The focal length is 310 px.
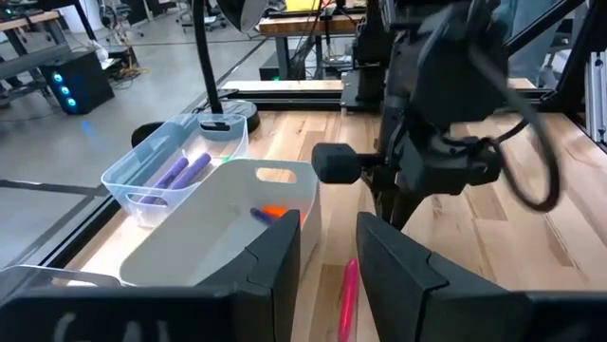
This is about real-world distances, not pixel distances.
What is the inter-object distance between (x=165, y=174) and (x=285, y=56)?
1441 millimetres

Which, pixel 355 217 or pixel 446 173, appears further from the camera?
pixel 355 217

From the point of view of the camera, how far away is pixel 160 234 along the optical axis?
0.309m

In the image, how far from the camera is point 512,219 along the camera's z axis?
380 millimetres

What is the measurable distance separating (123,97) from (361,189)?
12.700 ft

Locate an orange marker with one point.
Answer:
(275,213)

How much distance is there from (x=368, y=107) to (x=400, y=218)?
1.168 feet

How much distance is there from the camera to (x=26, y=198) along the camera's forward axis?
2.065m

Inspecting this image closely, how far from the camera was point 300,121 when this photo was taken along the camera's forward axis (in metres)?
0.653

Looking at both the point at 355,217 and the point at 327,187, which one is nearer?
the point at 355,217

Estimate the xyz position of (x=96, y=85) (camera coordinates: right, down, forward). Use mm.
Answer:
(-2275, -950, 3299)

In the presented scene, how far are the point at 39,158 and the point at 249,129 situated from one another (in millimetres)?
2810

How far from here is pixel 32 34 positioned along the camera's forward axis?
3451mm

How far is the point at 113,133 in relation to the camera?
276.2cm

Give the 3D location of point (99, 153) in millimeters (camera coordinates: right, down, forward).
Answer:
(-1687, -165, 2483)

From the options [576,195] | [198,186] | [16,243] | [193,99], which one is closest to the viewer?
[198,186]

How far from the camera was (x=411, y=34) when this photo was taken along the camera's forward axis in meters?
0.238

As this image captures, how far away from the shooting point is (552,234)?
357 millimetres
